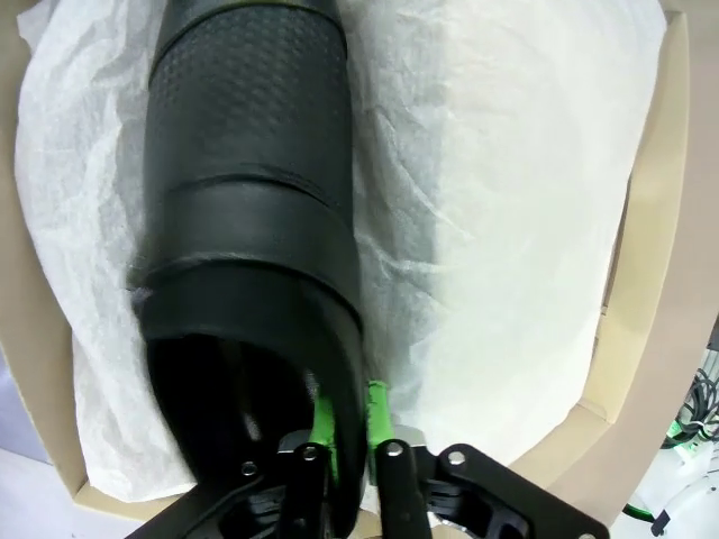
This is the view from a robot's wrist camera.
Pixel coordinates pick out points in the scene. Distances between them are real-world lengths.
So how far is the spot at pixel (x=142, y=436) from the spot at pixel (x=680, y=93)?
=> Around 0.401 metres.
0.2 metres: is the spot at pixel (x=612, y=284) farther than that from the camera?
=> Yes.
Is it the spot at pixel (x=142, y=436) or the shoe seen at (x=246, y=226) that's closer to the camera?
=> The shoe seen at (x=246, y=226).
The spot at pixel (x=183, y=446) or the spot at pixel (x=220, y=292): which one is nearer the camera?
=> The spot at pixel (x=220, y=292).
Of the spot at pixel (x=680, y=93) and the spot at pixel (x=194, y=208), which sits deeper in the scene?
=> The spot at pixel (x=680, y=93).
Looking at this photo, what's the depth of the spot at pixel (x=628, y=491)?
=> Around 0.402 metres.
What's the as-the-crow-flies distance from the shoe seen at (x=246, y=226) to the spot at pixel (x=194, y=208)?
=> Around 0.015 metres.
